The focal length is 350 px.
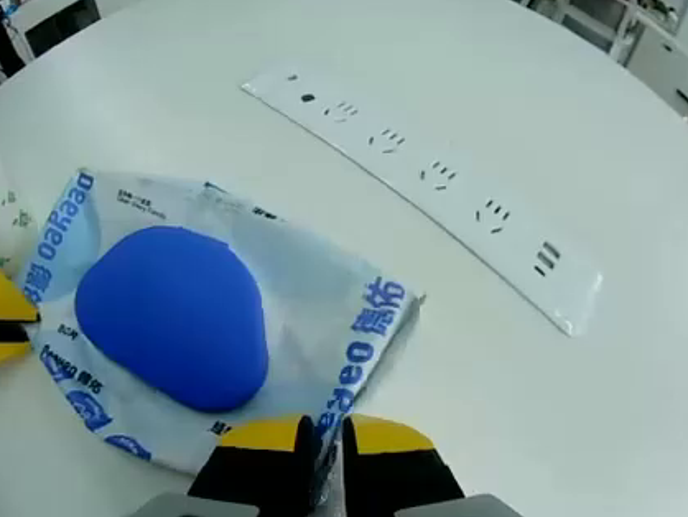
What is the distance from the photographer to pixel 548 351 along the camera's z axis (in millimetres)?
161

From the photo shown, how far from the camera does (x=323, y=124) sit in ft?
0.765

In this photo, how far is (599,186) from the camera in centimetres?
23.2

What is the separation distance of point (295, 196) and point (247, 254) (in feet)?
0.174

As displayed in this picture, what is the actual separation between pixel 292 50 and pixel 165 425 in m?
0.323

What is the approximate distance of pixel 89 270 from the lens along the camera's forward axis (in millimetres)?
150

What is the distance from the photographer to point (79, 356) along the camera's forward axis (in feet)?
0.426

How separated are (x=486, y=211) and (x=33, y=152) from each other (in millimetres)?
379

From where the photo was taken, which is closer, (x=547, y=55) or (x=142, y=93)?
(x=142, y=93)

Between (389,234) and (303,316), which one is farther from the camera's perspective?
(389,234)

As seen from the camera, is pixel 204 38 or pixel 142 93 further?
pixel 204 38

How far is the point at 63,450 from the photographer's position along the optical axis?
0.380 ft

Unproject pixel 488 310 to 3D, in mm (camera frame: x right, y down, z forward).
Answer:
(75, 27, 171)

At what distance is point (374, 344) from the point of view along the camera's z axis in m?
0.140

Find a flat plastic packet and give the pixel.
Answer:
(313,297)

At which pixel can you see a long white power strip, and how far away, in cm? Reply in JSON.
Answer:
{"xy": [420, 190], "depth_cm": 20.8}

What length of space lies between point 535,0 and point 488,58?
2.285 meters

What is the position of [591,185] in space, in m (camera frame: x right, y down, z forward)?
(0.205, -0.060, 0.231)

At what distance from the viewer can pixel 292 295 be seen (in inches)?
6.03
